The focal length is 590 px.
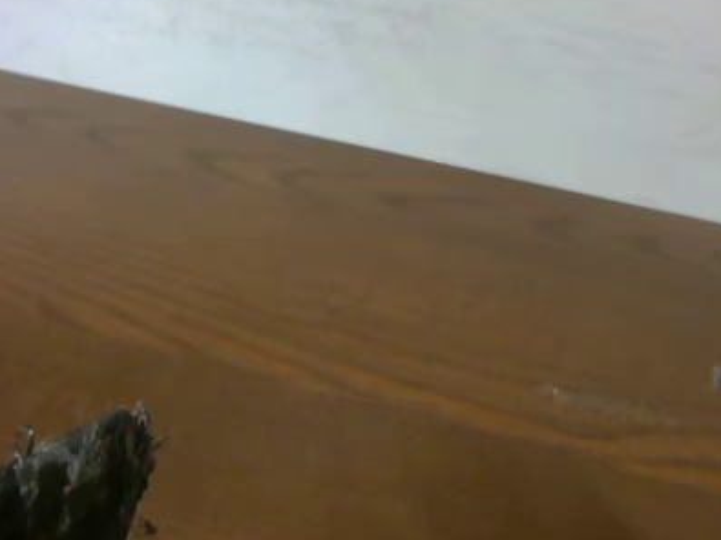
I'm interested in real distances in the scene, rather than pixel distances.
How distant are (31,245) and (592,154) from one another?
1.593 feet

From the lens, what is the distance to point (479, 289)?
0.43 m

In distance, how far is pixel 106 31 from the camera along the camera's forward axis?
665 mm

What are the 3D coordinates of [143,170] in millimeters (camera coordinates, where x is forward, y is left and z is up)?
(548, 190, 89)

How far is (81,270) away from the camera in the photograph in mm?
419

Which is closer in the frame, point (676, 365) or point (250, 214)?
point (676, 365)

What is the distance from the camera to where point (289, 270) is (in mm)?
437

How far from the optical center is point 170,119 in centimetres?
65.7

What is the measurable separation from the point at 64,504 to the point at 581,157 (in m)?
0.58

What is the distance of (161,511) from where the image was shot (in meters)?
0.27

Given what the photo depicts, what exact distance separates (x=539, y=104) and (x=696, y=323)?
0.848ft

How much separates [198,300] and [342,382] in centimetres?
11.8

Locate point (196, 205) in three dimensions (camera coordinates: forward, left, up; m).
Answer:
(0.506, 0.133, 0.054)

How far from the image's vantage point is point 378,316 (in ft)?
1.31

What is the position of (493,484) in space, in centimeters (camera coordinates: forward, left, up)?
(29.3, -6.7, -10.7)

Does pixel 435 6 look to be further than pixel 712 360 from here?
Yes

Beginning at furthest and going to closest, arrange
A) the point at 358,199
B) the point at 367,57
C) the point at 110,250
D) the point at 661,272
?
the point at 367,57
the point at 358,199
the point at 661,272
the point at 110,250

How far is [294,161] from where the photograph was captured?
0.59 m

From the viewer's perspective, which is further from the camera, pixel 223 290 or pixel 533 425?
pixel 223 290

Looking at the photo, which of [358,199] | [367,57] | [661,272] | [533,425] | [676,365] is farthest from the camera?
[367,57]

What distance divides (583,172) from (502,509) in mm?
400

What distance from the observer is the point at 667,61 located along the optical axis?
0.50 metres

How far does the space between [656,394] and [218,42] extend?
53.5 centimetres
